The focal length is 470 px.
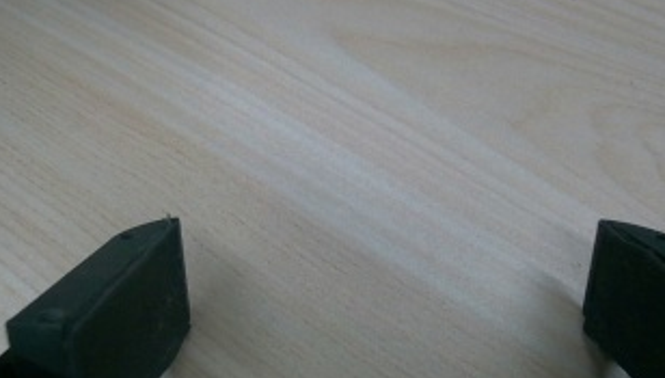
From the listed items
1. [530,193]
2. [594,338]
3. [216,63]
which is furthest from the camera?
[216,63]

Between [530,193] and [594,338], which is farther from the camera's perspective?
[530,193]

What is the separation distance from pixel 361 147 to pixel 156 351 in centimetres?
7.1

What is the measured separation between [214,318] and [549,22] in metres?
0.130

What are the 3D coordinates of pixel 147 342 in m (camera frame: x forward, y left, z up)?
(0.070, 0.028, -0.023)

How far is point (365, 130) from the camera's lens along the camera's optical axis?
127mm

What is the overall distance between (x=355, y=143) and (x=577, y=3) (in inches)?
3.54

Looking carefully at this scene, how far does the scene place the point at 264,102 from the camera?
0.434 feet

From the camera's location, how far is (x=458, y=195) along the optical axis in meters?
0.116

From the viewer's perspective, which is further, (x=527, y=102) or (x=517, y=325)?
(x=527, y=102)

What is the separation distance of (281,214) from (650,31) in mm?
126

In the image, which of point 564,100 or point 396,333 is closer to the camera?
point 396,333

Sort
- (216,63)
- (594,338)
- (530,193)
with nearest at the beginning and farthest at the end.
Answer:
(594,338), (530,193), (216,63)

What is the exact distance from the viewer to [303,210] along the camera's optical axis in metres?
0.115

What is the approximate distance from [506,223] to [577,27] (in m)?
0.075

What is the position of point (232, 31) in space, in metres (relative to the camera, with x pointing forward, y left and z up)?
(0.146, 0.031, 0.048)

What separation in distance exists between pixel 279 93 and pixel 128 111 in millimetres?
42

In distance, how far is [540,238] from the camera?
11.0cm

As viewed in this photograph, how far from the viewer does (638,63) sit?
136 millimetres

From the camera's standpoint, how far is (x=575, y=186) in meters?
0.116

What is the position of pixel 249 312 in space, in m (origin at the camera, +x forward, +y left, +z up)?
(0.103, 0.018, -0.027)

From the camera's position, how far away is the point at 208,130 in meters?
0.128

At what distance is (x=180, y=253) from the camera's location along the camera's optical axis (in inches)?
3.29
